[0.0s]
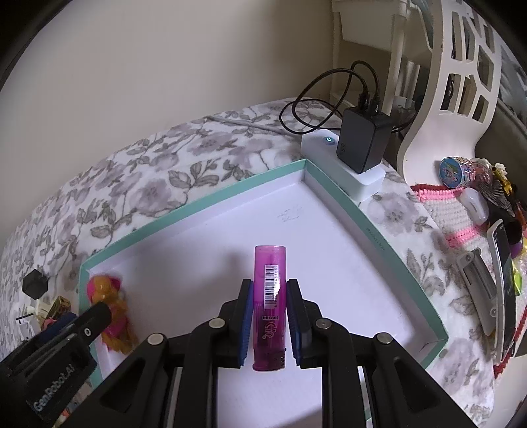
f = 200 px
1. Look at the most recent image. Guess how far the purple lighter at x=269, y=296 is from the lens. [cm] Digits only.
11.0
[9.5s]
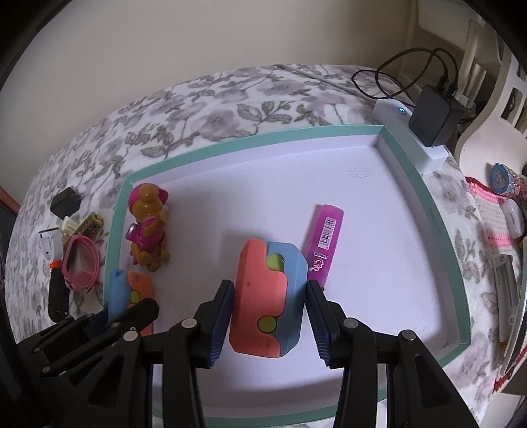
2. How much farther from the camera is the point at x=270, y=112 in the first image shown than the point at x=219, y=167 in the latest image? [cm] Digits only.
15.4
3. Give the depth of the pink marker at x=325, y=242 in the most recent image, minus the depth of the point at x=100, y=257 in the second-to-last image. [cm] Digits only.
-2.3
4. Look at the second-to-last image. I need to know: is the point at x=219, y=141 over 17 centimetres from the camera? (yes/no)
Yes
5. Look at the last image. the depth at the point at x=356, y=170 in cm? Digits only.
18.3
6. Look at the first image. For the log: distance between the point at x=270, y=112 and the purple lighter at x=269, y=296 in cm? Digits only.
36.6
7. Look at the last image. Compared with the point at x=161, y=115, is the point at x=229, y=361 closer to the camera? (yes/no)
Yes
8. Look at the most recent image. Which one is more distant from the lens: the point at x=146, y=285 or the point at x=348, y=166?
point at x=348, y=166
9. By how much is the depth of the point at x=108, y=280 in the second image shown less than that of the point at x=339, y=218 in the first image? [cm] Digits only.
5.8
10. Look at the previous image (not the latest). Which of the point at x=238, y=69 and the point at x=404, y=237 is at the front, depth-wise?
point at x=404, y=237
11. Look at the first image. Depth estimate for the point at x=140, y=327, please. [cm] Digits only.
14.8
